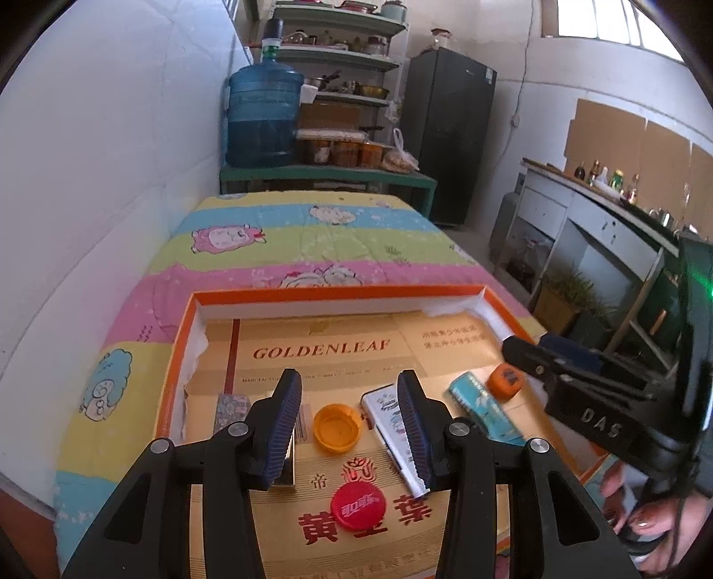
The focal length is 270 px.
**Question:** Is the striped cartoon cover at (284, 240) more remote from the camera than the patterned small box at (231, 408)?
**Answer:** Yep.

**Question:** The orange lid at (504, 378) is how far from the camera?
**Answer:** I'd estimate 19.7 cm.

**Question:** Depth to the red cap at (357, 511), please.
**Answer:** I'd estimate 11.3 cm.

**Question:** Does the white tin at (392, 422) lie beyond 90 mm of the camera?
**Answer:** Yep.

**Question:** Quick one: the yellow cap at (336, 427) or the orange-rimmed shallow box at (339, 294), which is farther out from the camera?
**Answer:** The orange-rimmed shallow box lies farther out.

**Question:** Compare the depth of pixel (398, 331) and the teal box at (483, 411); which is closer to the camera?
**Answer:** Going with the teal box at (483, 411).

